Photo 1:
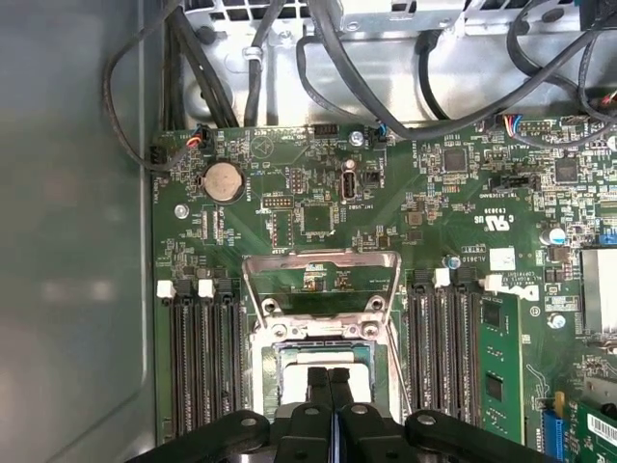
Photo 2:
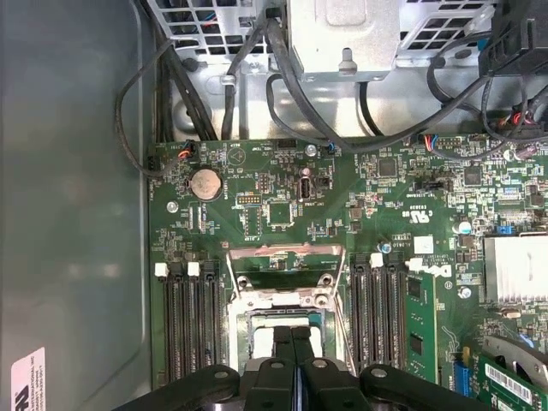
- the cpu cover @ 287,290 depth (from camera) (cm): 22.3
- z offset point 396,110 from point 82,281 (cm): 9.2
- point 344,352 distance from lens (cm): 22.2
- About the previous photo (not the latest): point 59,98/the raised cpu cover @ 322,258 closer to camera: point 59,98
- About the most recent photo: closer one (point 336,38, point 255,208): point 336,38
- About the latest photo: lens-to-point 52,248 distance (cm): 13.1
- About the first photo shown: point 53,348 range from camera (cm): 13.0
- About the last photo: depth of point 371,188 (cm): 22.9
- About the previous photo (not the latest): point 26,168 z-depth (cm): 12.0
